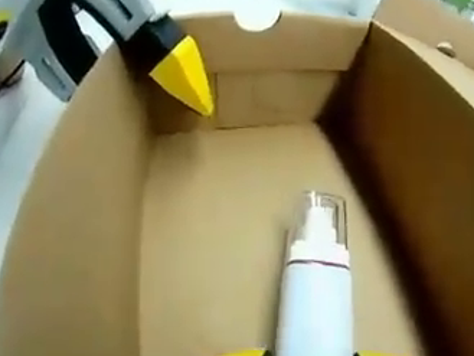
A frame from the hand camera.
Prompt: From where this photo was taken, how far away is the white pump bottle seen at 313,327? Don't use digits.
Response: Four inches

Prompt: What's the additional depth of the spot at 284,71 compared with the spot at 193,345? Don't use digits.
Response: Three inches

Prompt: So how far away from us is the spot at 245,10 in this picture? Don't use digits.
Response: Nineteen inches

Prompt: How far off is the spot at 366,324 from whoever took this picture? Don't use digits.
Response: Five inches

